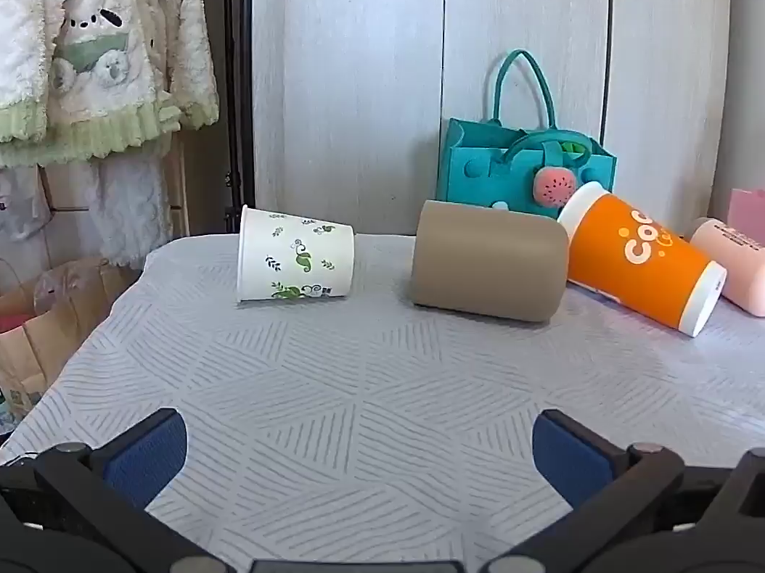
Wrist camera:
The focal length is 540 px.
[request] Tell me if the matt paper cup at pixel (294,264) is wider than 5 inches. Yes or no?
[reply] no
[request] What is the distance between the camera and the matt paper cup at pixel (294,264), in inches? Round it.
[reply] approximately 15 inches
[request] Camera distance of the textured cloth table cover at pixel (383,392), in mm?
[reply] approximately 298 millimetres
